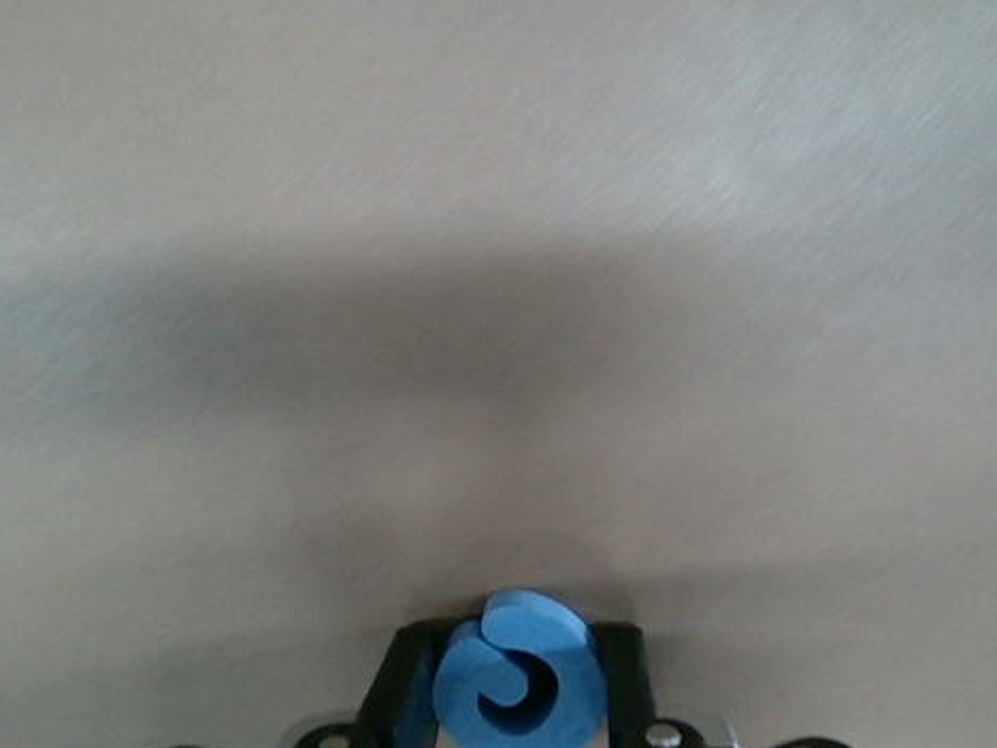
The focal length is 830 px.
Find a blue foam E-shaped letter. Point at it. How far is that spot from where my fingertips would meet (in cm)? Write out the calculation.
Where the fingertips would meet: at (517, 672), depth ~ 16.4 cm
Blue foam E-shaped letter: at (520, 678), depth ~ 14.6 cm
Forward = object depth - fingertip depth = 14.6 - 16.4 = -1.8 cm
Right of the fingertips ~ 0.2 cm
Down from the fingertips ~ -0.5 cm
Straight-line distance = sqrt(forward**2 + right**2 + down**2) = sqrt((-1.8)**2 + 0.2**2 + (-0.5)**2) = 1.9 cm
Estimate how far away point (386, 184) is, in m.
0.144
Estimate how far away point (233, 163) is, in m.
0.144
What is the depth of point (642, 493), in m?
0.151
